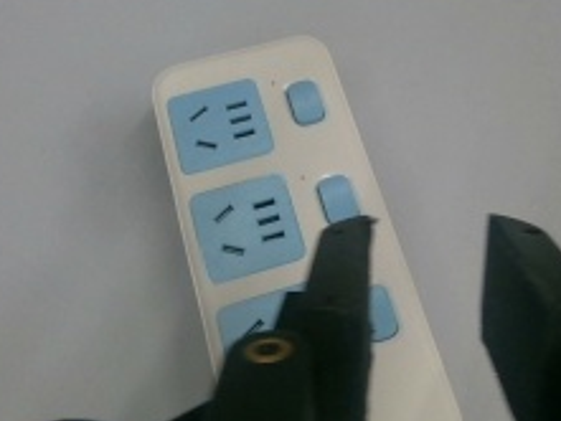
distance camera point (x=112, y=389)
21.2 centimeters.
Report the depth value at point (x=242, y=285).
19.0 centimeters.
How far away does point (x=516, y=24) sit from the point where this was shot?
25.1 centimeters.
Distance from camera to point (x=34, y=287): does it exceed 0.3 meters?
No.
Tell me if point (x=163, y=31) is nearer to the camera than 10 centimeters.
No.
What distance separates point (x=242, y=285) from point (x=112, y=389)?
6.6 centimeters.
